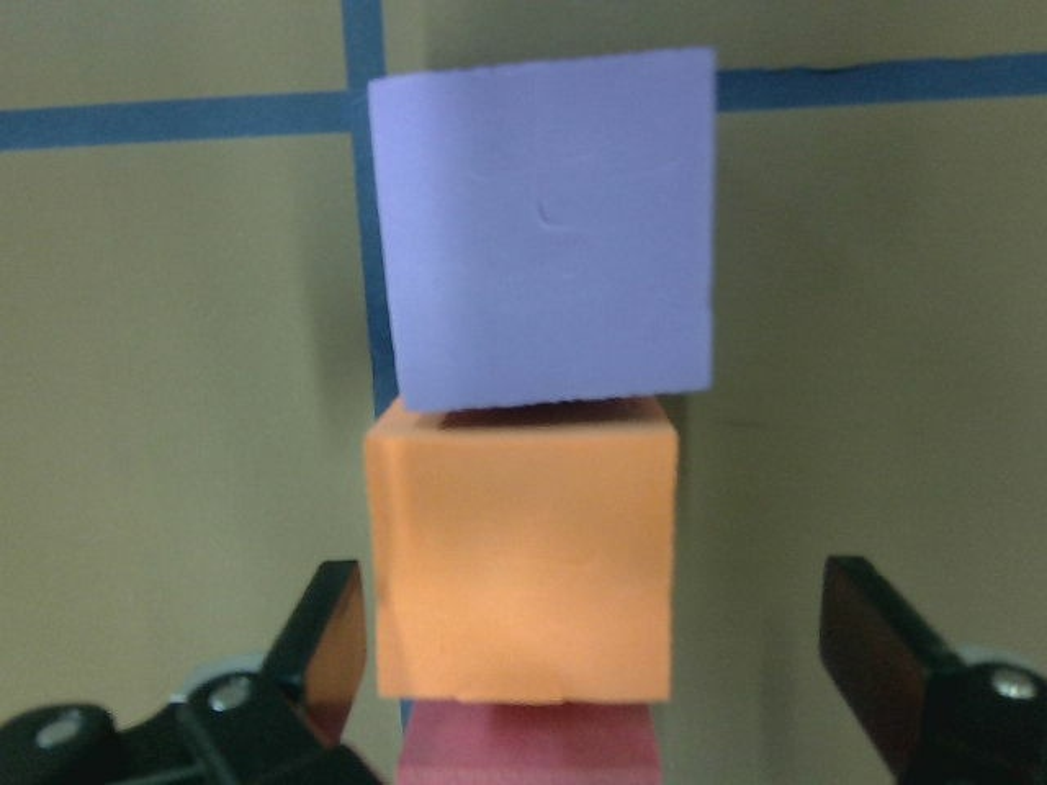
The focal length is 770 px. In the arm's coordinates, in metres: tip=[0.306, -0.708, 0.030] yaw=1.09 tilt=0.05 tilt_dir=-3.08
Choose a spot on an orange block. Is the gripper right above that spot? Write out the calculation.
Orange block: pixel (521, 535)
Where the gripper would land: (592, 575)
Error right in the image ≈ -0.012 m
Error up in the image ≈ 0.021 m
Image right, in the arm's axes = (cos(yaw), sin(yaw)) = (cos(1.09), sin(1.09)) = (0.462, 0.887)
Image up, in the arm's axes = (-sin(yaw), cos(yaw)) = (-0.887, 0.462)
Move = error right × image right + error up × image up = -0.012 × (0.462, 0.887) + 0.021 × (-0.887, 0.462) = (-0.024, -0.001) m
New position = tip + move = (0.306, -0.708) + (-0.024, -0.001) = (0.282, -0.709) m
Distance to move = √((-0.024)² + (-0.001)²) = 0.024 m
Lined up (within 0.02 m)? 0.024 ≥ 0.02, so no
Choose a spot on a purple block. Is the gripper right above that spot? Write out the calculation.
Purple block: pixel (547, 187)
Where the gripper would land: (592, 575)
Error right in the image ≈ -0.007 m
Error up in the image ≈ 0.074 m
Image right, in the arm's axes = (cos(yaw), sin(yaw)) = (cos(1.09), sin(1.09)) = (0.462, 0.887)
Image up, in the arm's axes = (-sin(yaw), cos(yaw)) = (-0.887, 0.462)
Move = error right × image right + error up × image up = -0.007 × (0.462, 0.887) + 0.074 × (-0.887, 0.462) = (-0.069, 0.028) m
New position = tip + move = (0.306, -0.708) + (-0.069, 0.028) = (0.237, -0.680) m
Distance to move = √((-0.069)² + 0.028²) = 0.074 m
Lined up (within 0.02 m)? 0.074 ≥ 0.02, so no
